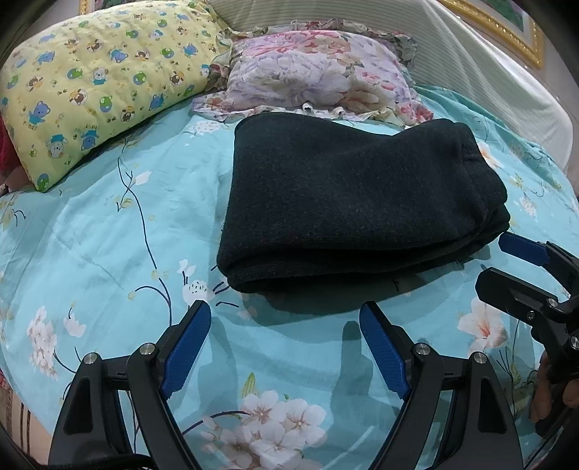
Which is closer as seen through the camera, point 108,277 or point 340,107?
point 108,277

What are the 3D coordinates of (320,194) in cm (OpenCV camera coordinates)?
(1.8, -2.4, 10.6)

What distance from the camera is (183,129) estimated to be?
0.963 ft

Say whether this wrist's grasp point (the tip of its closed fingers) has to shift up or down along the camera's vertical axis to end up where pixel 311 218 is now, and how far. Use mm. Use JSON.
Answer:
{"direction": "up", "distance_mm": 45}

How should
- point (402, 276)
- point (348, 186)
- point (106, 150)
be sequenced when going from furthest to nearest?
point (106, 150) → point (402, 276) → point (348, 186)

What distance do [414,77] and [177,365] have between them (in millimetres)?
636

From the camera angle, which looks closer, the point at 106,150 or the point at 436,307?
the point at 436,307

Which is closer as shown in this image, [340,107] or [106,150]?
[106,150]

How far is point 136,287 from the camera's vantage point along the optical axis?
13.7 centimetres

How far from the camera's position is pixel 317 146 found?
0.150m

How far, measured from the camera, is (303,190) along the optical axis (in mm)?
105

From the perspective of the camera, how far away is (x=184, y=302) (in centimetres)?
13.1

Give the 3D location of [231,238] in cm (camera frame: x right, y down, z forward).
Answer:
(-2.5, -0.2, 10.3)

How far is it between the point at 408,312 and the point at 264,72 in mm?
412

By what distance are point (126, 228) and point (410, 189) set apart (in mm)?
231

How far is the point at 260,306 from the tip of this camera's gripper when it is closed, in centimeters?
1.5

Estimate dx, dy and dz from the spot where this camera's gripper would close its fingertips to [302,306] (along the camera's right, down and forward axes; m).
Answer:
(0.011, 0.004, 0.001)

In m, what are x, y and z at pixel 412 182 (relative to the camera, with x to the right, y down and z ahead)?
(0.078, -0.037, 0.116)

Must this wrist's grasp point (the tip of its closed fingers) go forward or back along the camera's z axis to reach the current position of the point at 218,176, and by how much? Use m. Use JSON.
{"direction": "forward", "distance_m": 0.090}

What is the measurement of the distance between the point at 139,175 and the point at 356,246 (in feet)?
0.846

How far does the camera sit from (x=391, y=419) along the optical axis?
82 mm

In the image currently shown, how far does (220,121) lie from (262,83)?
0.106 metres

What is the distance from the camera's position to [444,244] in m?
0.121

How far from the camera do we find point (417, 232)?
10.4 cm

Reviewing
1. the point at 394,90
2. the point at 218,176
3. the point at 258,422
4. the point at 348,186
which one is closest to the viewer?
the point at 258,422

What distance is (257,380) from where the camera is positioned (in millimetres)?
100

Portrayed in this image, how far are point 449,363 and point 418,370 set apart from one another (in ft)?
0.048
